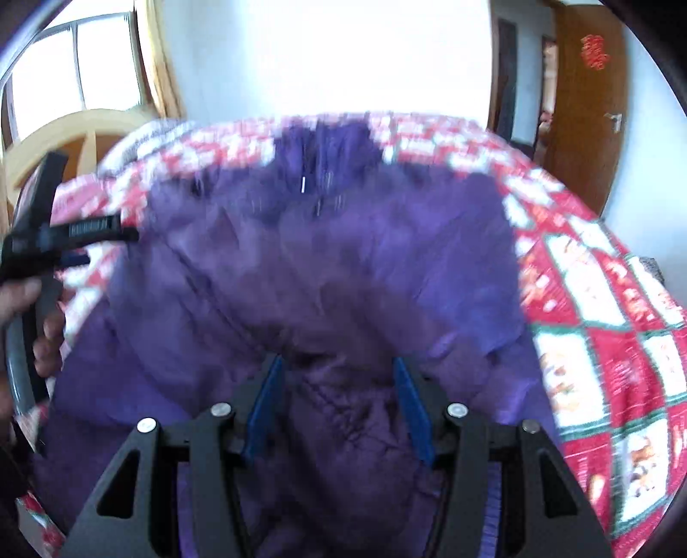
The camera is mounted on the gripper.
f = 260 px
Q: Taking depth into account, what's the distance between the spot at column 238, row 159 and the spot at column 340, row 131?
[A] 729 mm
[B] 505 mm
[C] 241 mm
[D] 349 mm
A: [D] 349 mm
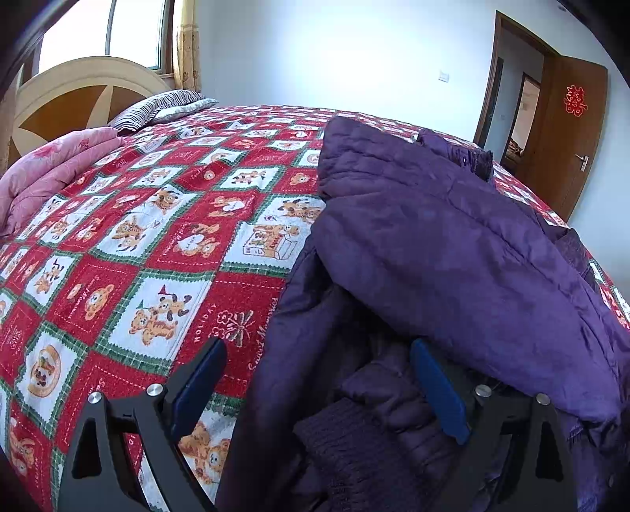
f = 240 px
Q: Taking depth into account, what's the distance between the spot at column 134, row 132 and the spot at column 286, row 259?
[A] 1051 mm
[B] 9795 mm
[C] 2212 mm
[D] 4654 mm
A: [A] 1051 mm
